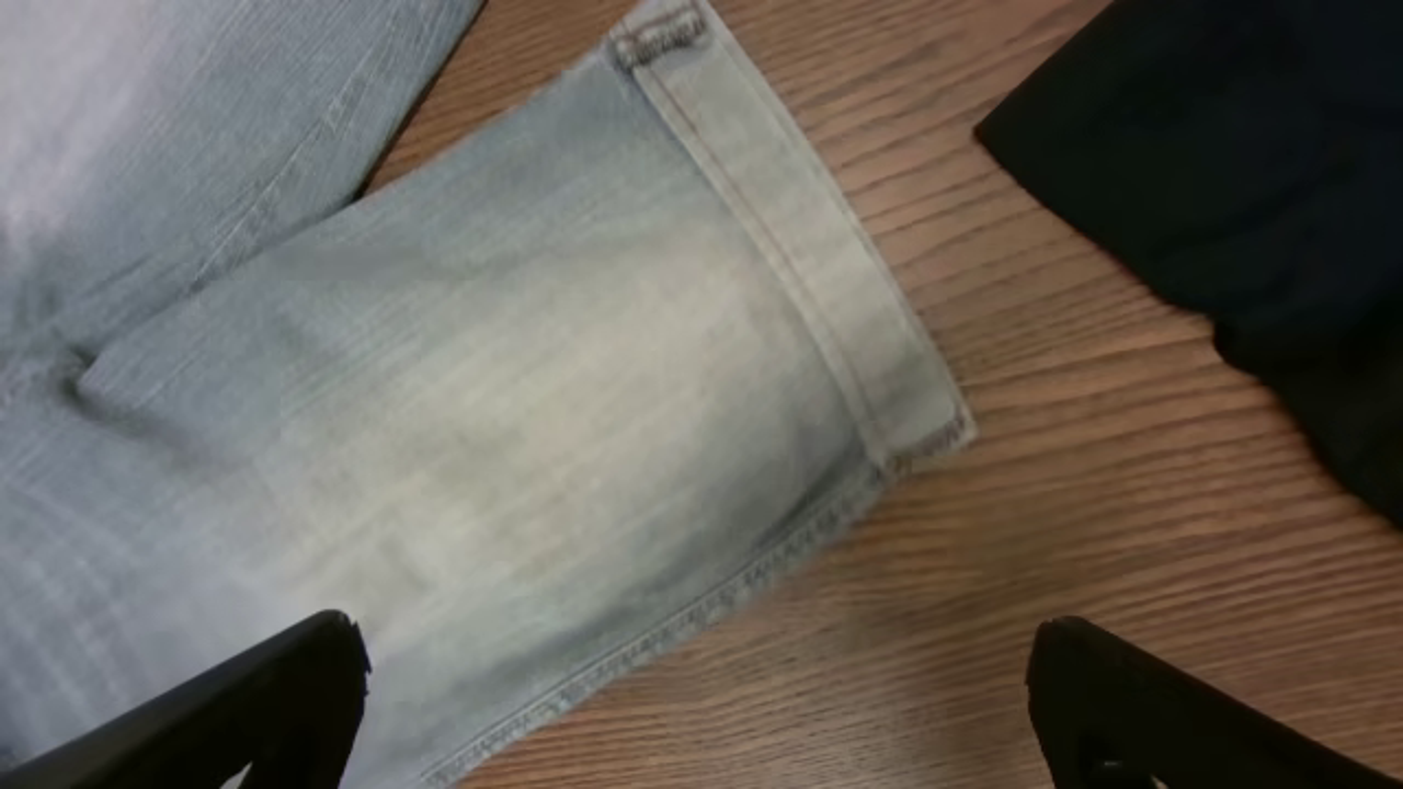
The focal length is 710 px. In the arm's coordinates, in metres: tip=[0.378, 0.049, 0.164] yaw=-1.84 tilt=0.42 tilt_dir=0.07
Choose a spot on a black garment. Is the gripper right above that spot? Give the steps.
Black garment: at (1200, 130)
Going straight down, the gripper lands at: (766, 470)
Offset right in the image ≈ 0.140 m
Offset up in the image ≈ 0.115 m
Image right, in the arm's axes = (cos(yaw), sin(yaw)) = (cos(-1.84), sin(-1.84)) = (-0.266, -0.964)
Image up, in the arm's axes = (-sin(yaw), cos(yaw)) = (0.964, -0.266)
Move = offset right * image right + offset up * image up = 0.140 * (-0.266, -0.964) + 0.115 * (0.964, -0.266) = (0.074, -0.166) m
Goal = tip + move = (0.378, 0.049) + (0.074, -0.166) = (0.452, -0.117) m
Distance to move = sqrt(0.074^2 + (-0.166)^2) = 0.182 m
Lined up (within 0.02 m)? 0.182 >= 0.02, so no
